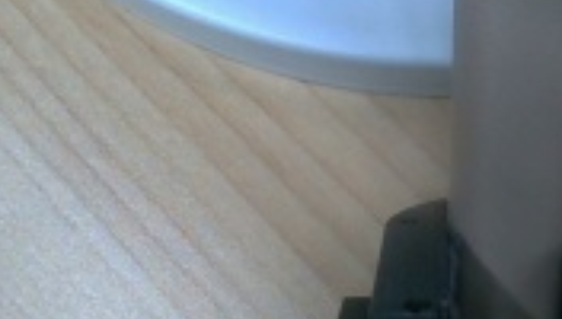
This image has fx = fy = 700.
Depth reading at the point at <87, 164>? The depth is 0.124 m.
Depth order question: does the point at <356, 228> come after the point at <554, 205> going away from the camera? Yes.
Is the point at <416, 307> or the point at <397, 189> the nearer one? The point at <416, 307> is nearer.
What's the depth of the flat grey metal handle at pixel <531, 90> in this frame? Estimated at 0.071 m.
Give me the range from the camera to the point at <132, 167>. Looks like 0.123 m.
